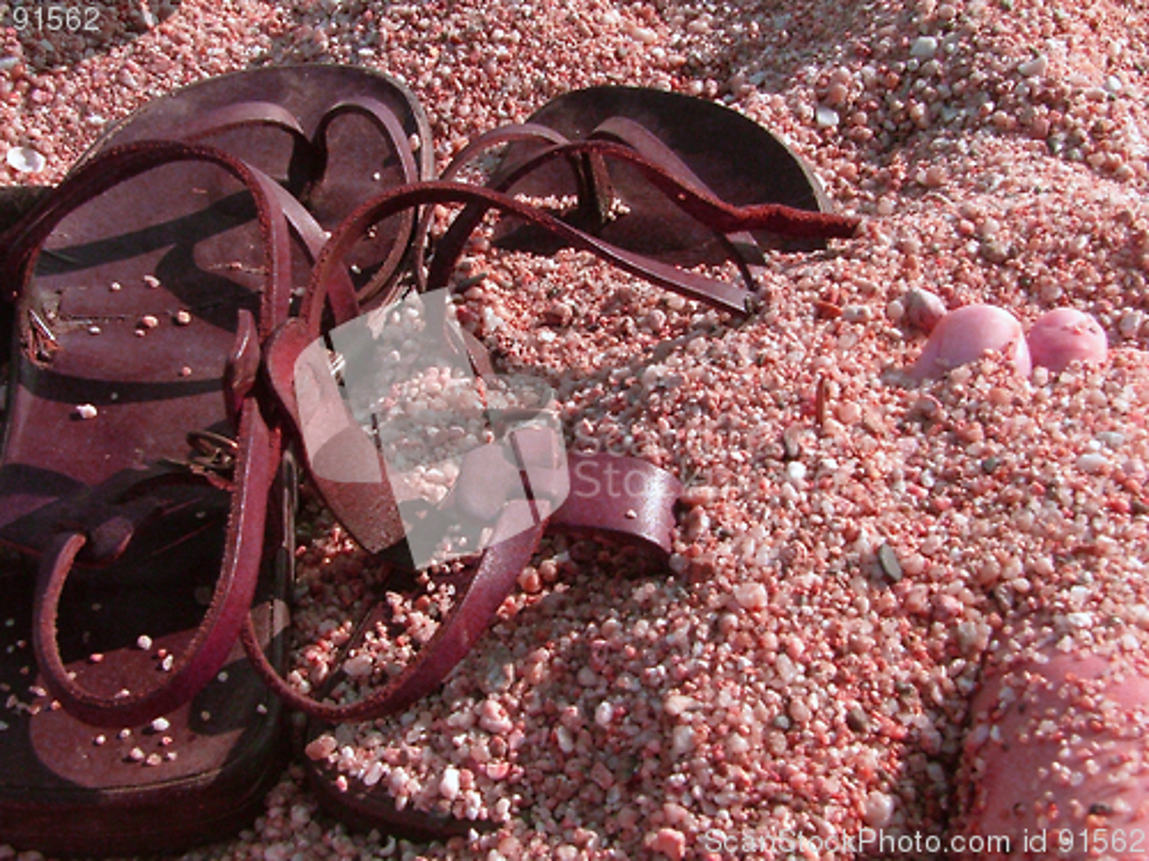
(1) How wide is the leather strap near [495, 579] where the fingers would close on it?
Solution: 0.013 meters.
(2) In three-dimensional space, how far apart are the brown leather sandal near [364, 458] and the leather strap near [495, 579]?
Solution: 0.063 meters.
